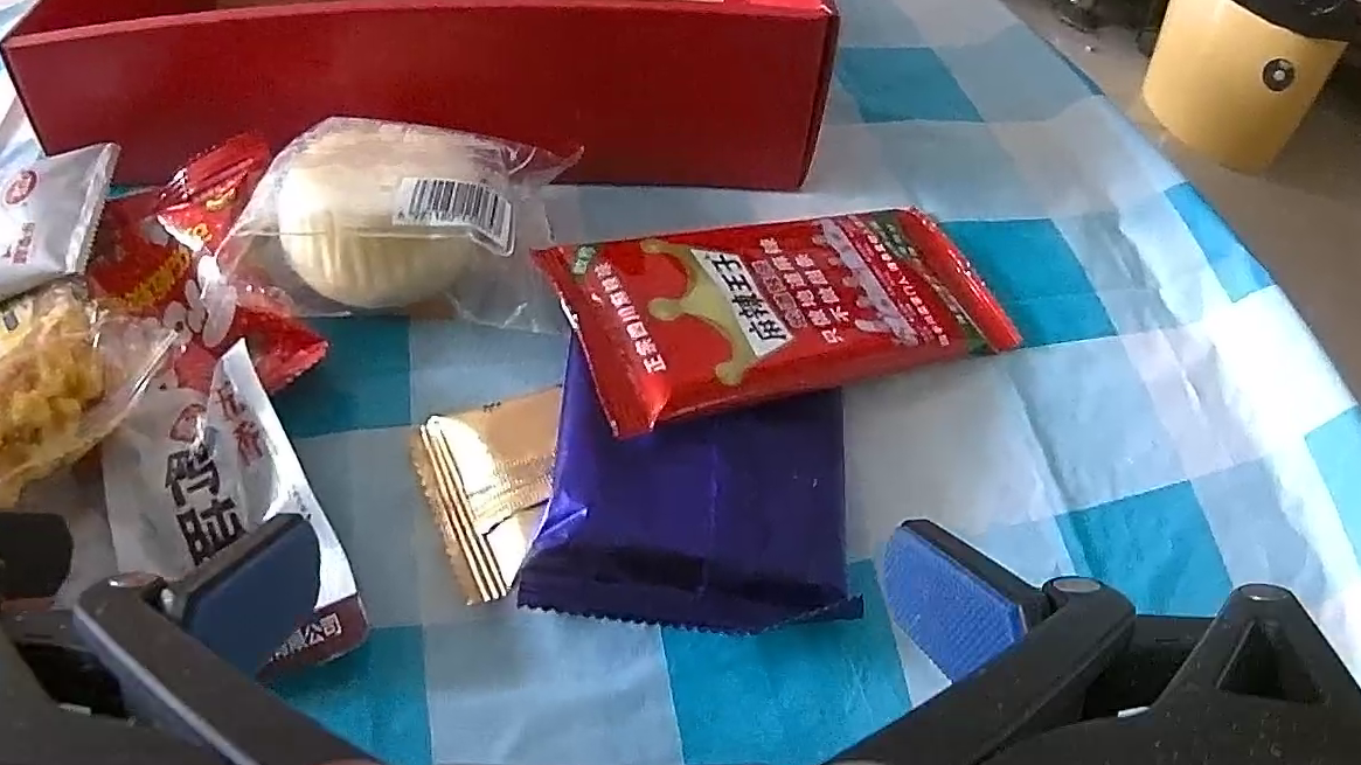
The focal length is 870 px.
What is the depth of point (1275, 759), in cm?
4.7
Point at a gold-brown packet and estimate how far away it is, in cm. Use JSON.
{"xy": [486, 463], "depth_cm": 21.2}
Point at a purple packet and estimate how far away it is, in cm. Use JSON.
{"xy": [700, 521], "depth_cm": 18.9}
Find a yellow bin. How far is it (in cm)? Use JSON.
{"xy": [1233, 78], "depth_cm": 72.0}
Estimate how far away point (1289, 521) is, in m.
0.207
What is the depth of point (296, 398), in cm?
23.4
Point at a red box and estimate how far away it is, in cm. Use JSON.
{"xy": [674, 57], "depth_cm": 25.0}
